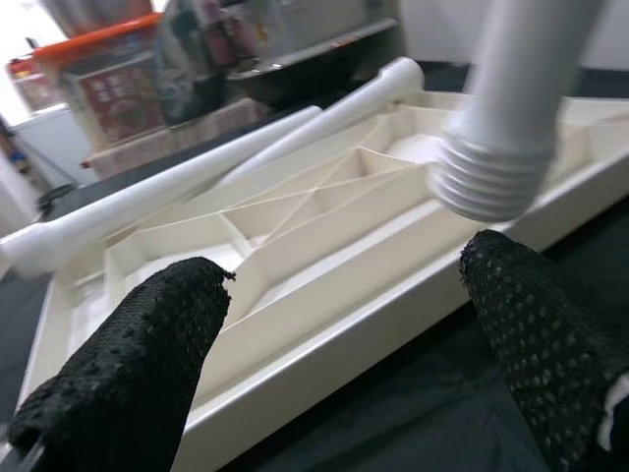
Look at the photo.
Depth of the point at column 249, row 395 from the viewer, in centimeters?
16.3 cm

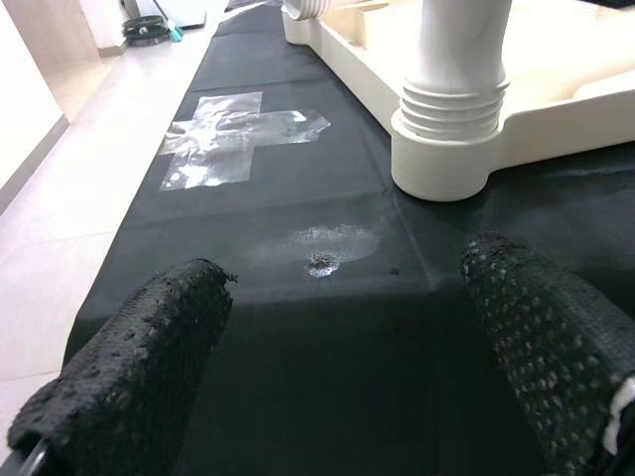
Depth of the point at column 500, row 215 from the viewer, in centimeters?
21.9 cm

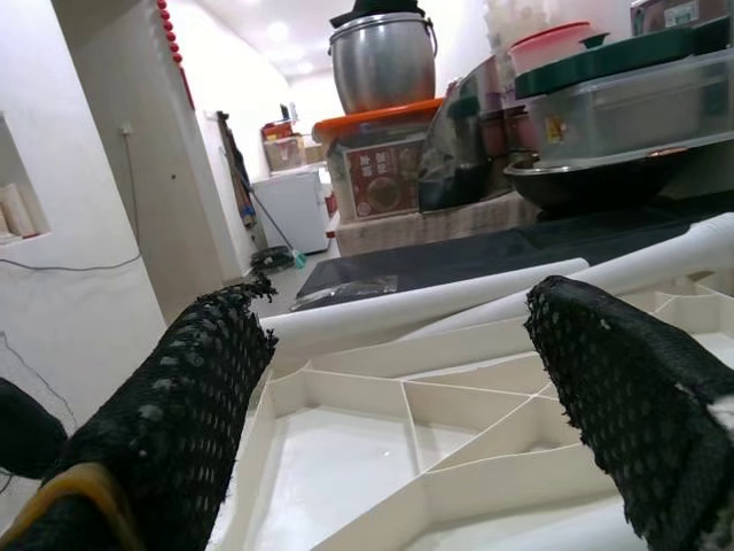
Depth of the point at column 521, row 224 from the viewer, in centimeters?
111.8 cm

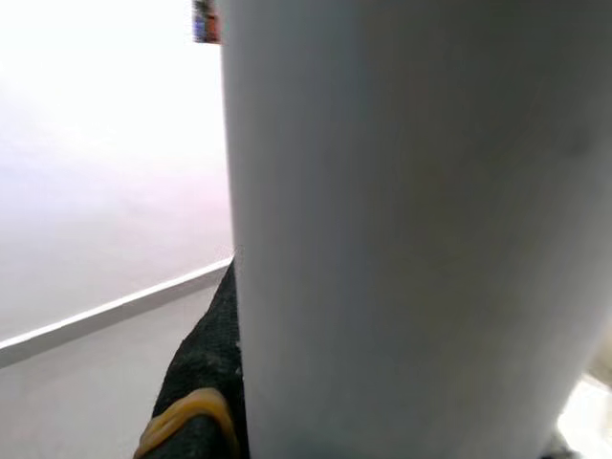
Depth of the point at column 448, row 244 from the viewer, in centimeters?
5.1 cm

